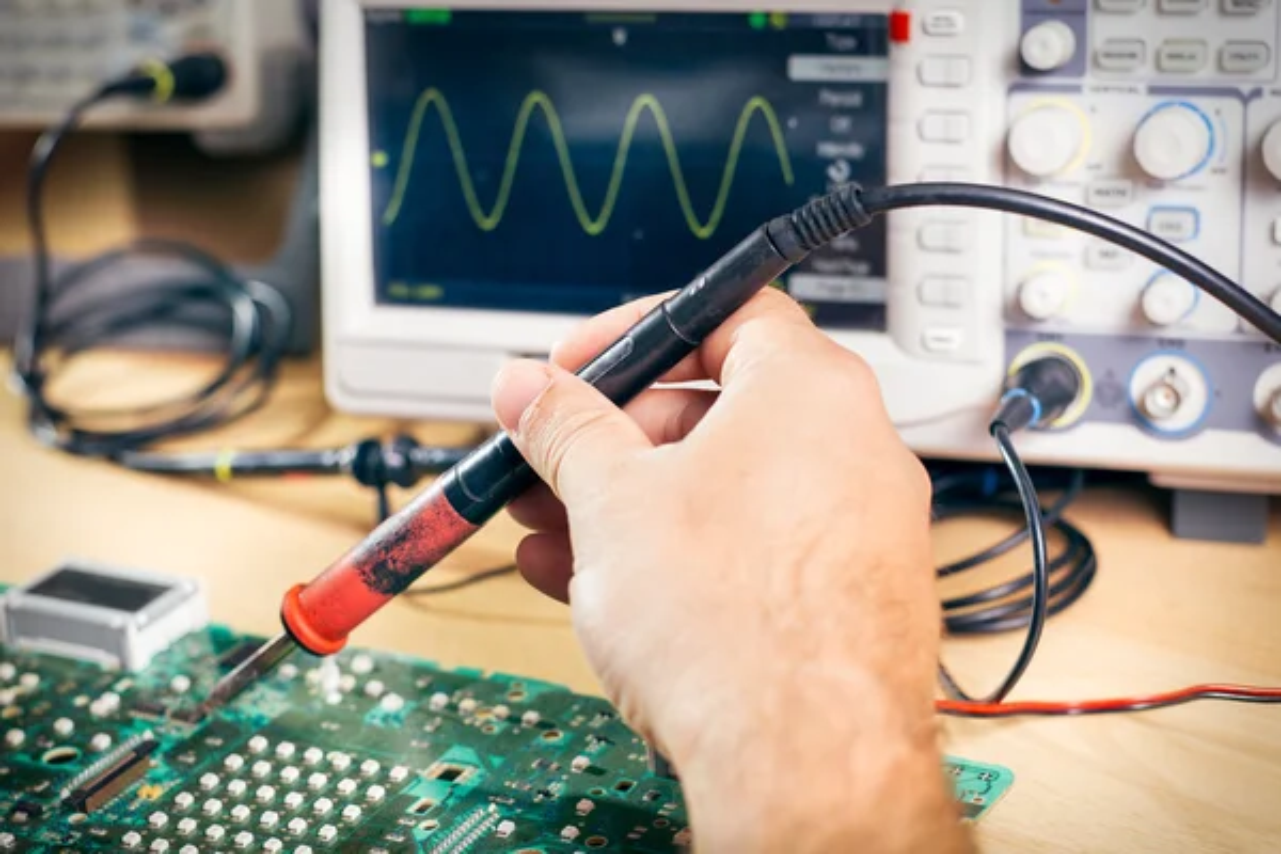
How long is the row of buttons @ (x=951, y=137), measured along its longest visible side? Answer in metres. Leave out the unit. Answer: 0.097
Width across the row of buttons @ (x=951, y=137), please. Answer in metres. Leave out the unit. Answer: 0.012
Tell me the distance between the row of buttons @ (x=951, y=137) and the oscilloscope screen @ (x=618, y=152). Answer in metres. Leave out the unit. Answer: 0.102
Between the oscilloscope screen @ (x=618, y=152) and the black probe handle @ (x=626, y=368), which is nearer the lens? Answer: black probe handle
